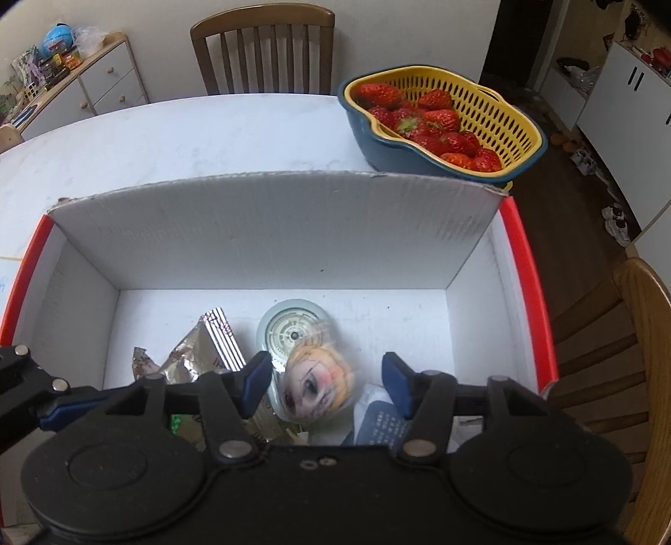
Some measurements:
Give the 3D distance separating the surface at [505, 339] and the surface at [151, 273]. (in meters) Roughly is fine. 0.23 meters
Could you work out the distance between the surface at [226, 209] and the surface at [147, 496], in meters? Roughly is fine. 0.14 meters
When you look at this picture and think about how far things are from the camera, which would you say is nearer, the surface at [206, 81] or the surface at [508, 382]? the surface at [508, 382]
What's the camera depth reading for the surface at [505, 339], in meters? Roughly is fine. 0.13 meters
